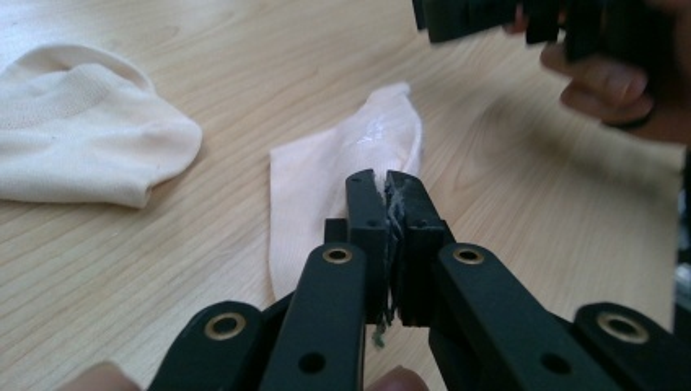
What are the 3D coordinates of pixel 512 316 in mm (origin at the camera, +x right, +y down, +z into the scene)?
(27, 19, 57)

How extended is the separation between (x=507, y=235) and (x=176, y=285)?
6.66 inches

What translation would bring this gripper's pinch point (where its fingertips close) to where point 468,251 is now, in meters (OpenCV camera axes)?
(0.017, 0.005, -0.038)

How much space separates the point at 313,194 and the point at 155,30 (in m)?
0.176

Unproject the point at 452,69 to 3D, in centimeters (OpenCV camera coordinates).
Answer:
(9.3, -11.0, 30.8)

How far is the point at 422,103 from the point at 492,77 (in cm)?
9.9

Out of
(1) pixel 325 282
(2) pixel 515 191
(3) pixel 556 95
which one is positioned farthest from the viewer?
(3) pixel 556 95

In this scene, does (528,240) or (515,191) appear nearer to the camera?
(528,240)

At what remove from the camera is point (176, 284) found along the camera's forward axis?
0.141 m

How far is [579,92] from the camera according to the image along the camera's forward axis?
0.218 m

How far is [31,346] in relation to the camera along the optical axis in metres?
0.117

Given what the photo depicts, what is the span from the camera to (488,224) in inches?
7.91

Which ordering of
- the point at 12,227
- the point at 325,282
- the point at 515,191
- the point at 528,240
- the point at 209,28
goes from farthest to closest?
the point at 209,28 → the point at 515,191 → the point at 528,240 → the point at 12,227 → the point at 325,282

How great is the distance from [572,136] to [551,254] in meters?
0.138

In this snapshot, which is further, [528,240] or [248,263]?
[528,240]

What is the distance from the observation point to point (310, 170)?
7.40 inches

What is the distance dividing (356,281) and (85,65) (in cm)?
18.4

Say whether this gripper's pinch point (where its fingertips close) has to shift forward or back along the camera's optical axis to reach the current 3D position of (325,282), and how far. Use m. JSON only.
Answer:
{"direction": "back", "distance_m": 0.047}

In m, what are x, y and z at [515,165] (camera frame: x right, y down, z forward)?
(0.116, -0.021, 0.241)

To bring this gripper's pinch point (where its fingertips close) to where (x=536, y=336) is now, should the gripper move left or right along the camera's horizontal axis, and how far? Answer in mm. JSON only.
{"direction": "right", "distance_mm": 19}

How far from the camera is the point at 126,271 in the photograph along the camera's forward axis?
139 millimetres

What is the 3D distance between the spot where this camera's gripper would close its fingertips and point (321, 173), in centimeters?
7.7

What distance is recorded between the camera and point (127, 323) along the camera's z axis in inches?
5.03

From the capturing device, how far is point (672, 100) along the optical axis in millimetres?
203

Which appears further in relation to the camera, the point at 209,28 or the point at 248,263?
the point at 209,28

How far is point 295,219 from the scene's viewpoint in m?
0.168

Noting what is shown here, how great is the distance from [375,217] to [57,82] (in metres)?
0.179
